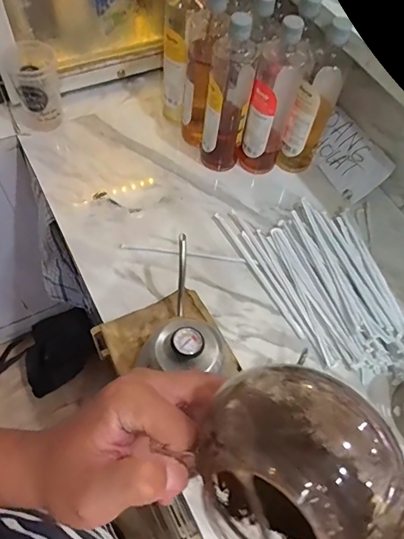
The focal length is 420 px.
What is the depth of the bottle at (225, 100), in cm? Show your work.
Edges: (242, 11), (219, 171)
Real size ≈ 26.8 cm
Size in the image = √((242 − 219)² + (171 − 11)²) = 162 px
Distance = focal length × real size ÷ size in the image = 420 × 26.8 ÷ 162 = 69.5 cm
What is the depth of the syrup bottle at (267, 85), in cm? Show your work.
Edges: (291, 15), (258, 173)
Real size ≈ 27.0 cm
Size in the image = √((291 − 258)² + (173 − 15)²) = 161 px
Distance = focal length × real size ÷ size in the image = 420 × 27.0 ÷ 161 = 70.4 cm
